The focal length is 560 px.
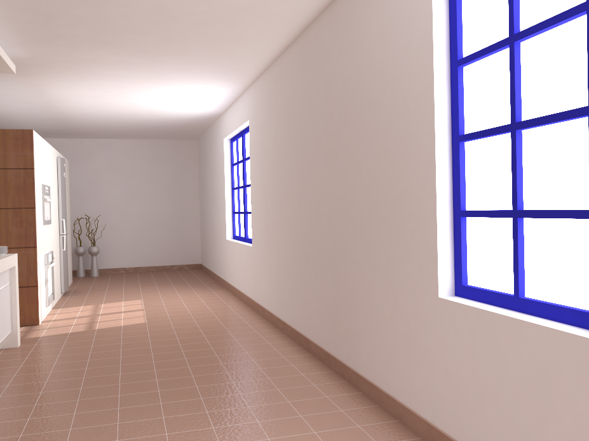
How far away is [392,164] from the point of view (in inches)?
117

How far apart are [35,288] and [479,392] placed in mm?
4836

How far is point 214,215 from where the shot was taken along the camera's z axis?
9.08 m

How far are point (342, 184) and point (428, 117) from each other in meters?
1.14

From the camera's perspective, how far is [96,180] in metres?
10.4

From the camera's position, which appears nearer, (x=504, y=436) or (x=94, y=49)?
(x=504, y=436)

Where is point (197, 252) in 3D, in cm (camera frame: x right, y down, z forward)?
(-188, 63, 1089)

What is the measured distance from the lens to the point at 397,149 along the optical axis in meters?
2.91

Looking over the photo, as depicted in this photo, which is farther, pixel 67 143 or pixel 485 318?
pixel 67 143

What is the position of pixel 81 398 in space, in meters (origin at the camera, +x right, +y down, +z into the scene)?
(-1.31, 1.09, 3.46)

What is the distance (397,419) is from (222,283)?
18.8 feet

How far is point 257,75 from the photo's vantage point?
18.8ft

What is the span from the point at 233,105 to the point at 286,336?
344cm

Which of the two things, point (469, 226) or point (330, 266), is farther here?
point (330, 266)

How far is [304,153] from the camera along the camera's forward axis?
4.44m

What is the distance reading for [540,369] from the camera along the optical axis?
195cm

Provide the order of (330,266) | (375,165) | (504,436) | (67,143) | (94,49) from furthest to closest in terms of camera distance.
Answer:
(67,143) → (94,49) → (330,266) → (375,165) → (504,436)

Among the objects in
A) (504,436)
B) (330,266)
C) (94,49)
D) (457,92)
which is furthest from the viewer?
(94,49)

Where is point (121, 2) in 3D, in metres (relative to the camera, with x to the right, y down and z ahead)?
(-1.12, -1.42, 3.64)

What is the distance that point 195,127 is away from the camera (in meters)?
9.27

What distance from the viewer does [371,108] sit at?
10.5 feet

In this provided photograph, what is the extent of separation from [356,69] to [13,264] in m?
3.28

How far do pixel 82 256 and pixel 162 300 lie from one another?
3.58 meters
